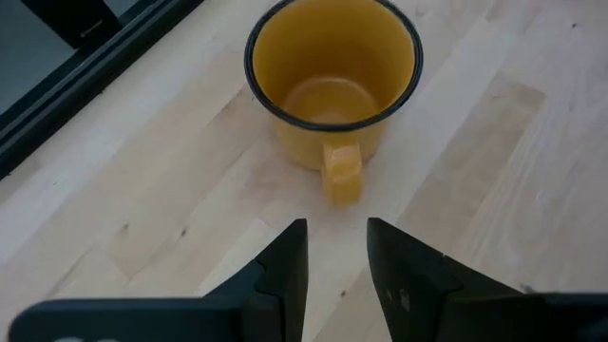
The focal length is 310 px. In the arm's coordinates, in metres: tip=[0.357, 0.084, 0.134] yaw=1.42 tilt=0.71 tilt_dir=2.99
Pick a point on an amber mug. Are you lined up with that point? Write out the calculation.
Amber mug: pixel (332, 76)
Going straight down, the gripper lands at: (319, 262)
Error right in the picture ~ 0.014 m
Error up in the picture ~ 0.165 m
Picture right, in the arm's axes = (cos(yaw), sin(yaw)) = (cos(1.42), sin(1.42)) = (0.150, 0.989)
Picture up, in the arm's axes = (-sin(yaw), cos(yaw)) = (-0.989, 0.150)
Move = error right * picture right + error up * picture up = 0.014 * (0.150, 0.989) + 0.165 * (-0.989, 0.150) = (-0.161, 0.039) m
Goal = tip + move = (0.357, 0.084) + (-0.161, 0.039) = (0.196, 0.123) m
Distance to move = sqrt((-0.161)**2 + 0.039**2) = 0.166 m
Lined up (within 0.02 m)? 0.166 >= 0.02, so no
